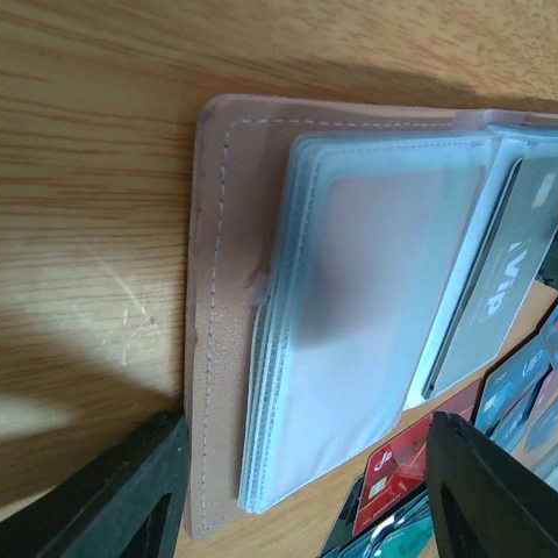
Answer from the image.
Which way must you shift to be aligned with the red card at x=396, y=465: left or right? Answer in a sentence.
The red card at x=396, y=465 is positioned to the gripper's right.

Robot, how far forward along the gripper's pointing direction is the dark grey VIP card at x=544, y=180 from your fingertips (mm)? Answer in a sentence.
Depth-wise, along the approach, the dark grey VIP card at x=544, y=180 lies in front of the fingers by 65 mm.

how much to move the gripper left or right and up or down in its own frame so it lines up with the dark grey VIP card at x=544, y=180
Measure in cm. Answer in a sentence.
It's 7.1 cm right and 3.8 cm up in the gripper's frame.

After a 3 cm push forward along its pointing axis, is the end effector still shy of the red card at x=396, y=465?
Yes.

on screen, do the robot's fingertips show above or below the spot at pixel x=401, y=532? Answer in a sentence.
In the image, the robot's fingertips are above the spot at pixel x=401, y=532.

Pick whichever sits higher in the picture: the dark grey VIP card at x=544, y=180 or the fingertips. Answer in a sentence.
The dark grey VIP card at x=544, y=180 is higher in the picture.

